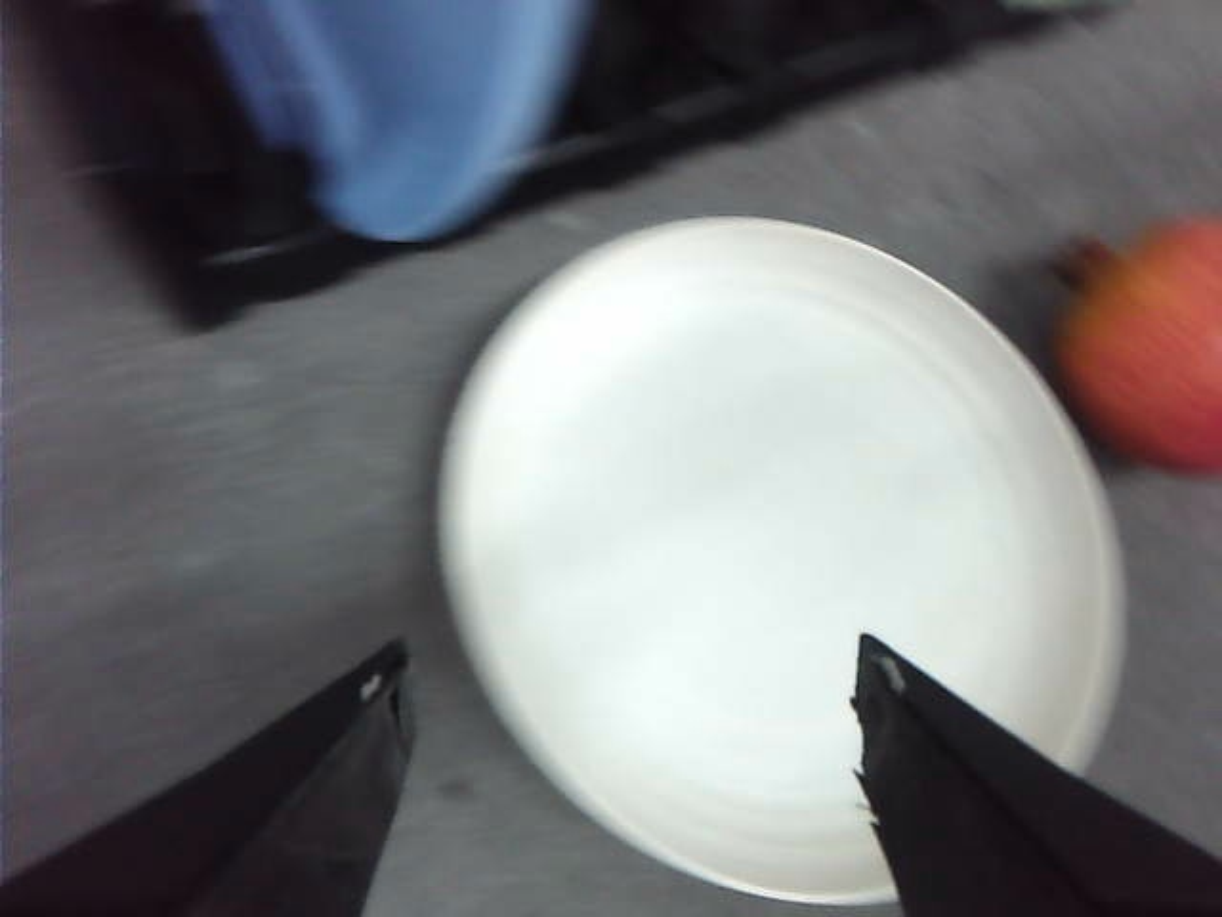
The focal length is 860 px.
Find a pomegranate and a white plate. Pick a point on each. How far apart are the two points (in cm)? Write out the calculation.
Pomegranate: pixel (1138, 335), depth ≈ 27.3 cm
White plate: pixel (745, 447), depth ≈ 29.3 cm
Offset across the image ≈ 12.5 cm
Depth offset = 29.3 − 27.3 = 2.0 cm
Straight-line distance = √(offset across the image² + depth offset²) = √(12.5² + 2.0²) = 12.7 cm
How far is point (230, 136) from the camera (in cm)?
26.5
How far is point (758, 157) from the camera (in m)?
0.336
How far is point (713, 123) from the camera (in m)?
0.315
